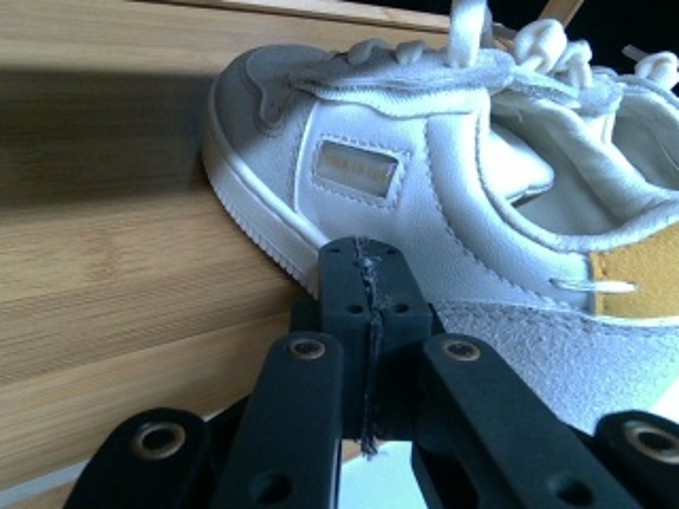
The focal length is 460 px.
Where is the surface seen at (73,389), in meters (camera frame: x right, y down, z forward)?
(-0.058, 0.029, 0.096)

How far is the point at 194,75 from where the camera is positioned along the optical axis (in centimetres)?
19.5

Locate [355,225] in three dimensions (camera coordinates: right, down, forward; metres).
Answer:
(0.004, -0.007, 0.114)

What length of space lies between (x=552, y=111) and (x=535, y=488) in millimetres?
110

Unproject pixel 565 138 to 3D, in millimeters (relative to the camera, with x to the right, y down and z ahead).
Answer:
(62, -32, 129)

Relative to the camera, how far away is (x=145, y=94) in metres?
0.18

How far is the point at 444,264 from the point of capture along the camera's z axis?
104mm

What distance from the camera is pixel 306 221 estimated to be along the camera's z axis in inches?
4.71

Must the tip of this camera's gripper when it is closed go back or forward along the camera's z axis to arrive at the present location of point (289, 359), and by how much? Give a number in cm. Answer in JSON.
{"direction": "back", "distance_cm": 4.4}

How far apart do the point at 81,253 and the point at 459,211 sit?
0.10m

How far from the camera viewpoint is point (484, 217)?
98 mm

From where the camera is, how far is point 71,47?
0.18m

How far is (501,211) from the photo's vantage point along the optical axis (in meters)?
0.10

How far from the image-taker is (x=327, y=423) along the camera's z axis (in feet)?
0.19

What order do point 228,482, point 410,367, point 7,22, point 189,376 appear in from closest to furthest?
1. point 228,482
2. point 410,367
3. point 189,376
4. point 7,22

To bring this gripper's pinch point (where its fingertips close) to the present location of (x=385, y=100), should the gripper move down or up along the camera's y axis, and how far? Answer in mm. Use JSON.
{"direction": "up", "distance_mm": 43}

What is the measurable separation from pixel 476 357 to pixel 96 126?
0.482 ft

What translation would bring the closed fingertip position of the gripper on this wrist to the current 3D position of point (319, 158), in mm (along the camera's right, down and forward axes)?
(-9, -32, 1)

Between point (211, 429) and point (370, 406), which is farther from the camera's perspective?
point (370, 406)

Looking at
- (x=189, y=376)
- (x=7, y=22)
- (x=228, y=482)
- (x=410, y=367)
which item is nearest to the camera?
(x=228, y=482)

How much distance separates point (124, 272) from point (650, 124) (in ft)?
0.56

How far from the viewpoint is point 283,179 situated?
121 mm

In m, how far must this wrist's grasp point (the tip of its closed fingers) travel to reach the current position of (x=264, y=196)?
0.04

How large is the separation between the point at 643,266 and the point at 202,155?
0.13m

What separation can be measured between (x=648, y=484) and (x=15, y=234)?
0.14 meters

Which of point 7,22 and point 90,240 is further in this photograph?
point 7,22

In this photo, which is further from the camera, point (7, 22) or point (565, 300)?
point (7, 22)
